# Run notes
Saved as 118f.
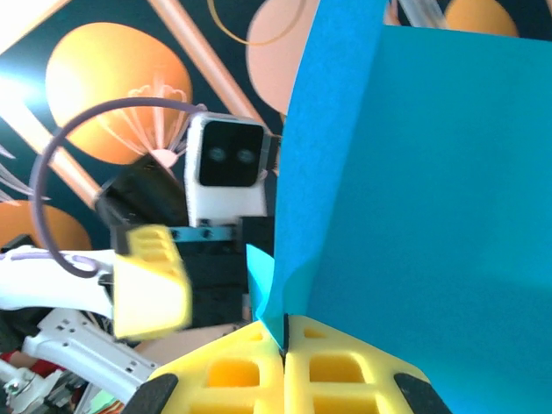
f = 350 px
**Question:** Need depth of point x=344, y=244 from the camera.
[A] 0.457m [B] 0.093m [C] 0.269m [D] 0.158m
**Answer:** [D]

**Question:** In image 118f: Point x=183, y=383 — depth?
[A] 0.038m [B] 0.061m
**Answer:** [B]

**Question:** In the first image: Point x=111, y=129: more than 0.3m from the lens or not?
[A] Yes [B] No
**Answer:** [A]

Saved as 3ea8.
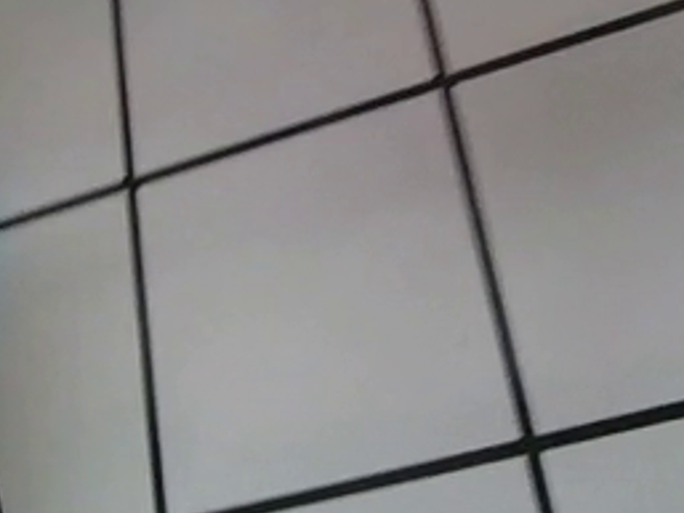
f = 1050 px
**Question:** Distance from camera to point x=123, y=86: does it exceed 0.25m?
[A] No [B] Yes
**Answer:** [B]

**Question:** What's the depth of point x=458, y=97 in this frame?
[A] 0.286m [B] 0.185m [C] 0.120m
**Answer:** [A]

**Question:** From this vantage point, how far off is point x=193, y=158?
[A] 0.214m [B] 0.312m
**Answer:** [B]

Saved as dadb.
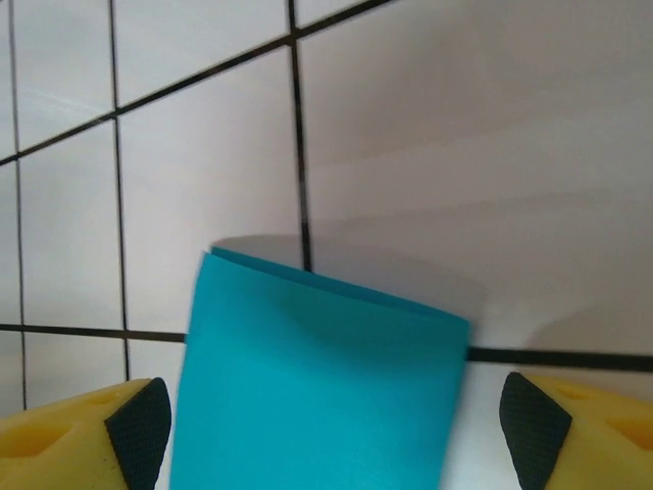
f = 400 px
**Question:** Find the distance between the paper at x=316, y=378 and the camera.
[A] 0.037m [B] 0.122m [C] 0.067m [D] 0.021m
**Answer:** [B]

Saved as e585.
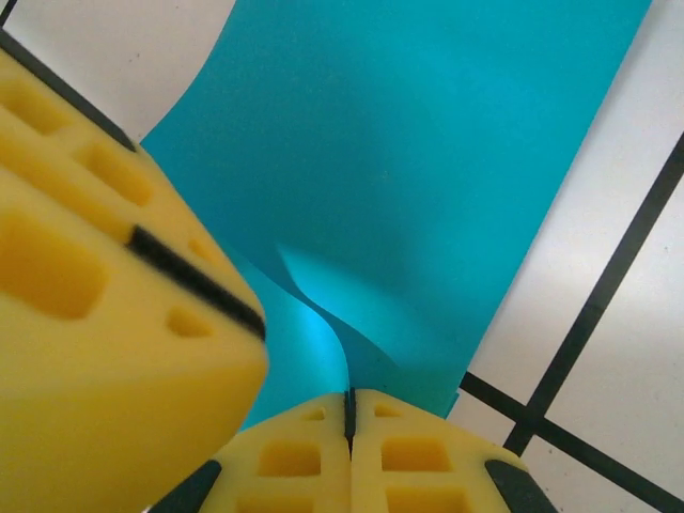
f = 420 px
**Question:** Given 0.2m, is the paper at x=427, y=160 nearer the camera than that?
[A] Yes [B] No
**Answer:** [A]

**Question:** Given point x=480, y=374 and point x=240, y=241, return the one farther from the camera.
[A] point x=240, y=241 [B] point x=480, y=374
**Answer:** [A]

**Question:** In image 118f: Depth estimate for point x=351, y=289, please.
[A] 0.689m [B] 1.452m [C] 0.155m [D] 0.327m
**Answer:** [C]

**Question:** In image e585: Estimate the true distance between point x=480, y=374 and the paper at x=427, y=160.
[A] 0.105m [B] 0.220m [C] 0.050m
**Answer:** [C]

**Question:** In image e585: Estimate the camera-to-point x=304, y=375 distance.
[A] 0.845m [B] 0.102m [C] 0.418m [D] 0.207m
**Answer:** [B]

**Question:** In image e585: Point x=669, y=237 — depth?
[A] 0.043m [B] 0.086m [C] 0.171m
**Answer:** [B]

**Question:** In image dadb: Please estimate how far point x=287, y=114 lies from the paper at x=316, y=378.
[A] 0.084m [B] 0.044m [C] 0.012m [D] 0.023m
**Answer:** [A]

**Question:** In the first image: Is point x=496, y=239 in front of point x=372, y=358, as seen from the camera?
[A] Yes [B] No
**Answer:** [B]

